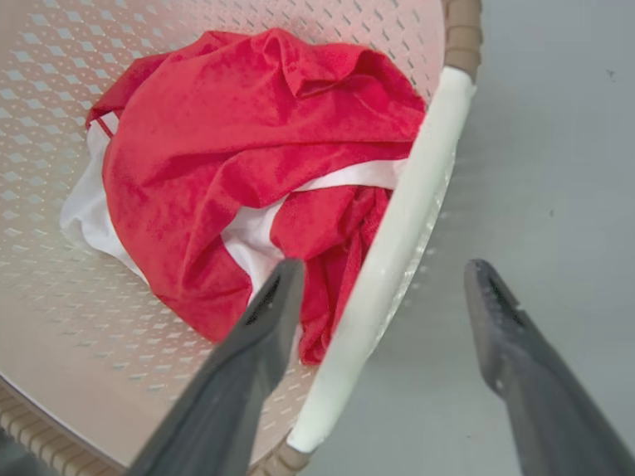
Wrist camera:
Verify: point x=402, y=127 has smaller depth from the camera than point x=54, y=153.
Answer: yep
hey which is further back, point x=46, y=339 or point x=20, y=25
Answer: point x=20, y=25
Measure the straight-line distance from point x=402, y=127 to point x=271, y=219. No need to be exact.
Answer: about 101 millimeters
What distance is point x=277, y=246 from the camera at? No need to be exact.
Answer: about 265 millimeters
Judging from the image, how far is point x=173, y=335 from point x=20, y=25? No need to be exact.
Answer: about 232 millimeters
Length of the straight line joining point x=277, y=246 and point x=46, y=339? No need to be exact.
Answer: about 135 millimeters
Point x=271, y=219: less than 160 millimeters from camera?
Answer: nope
